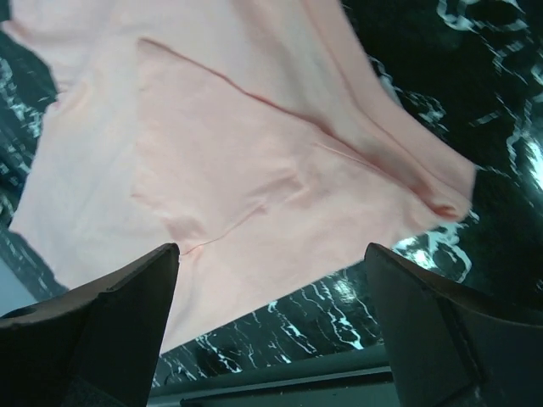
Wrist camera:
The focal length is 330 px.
Query: How far is the surface at column 131, row 24 from where the picture was taken in centimeters? A rough figure will do. Don't use digits.
Result: Twenty-eight centimetres
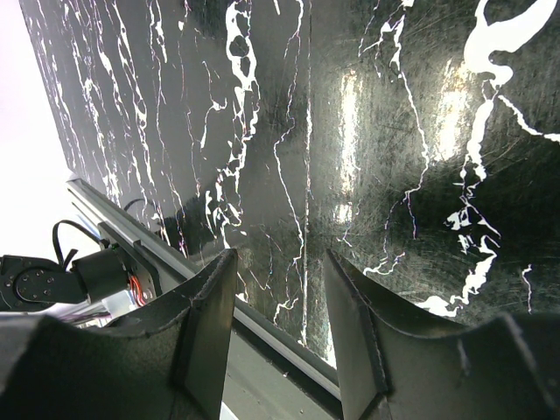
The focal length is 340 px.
Query: How far is the surface at column 515, row 155 from where the picture was taken in centimeters? A rough figure will do. Don't use digits.
Result: Eleven centimetres
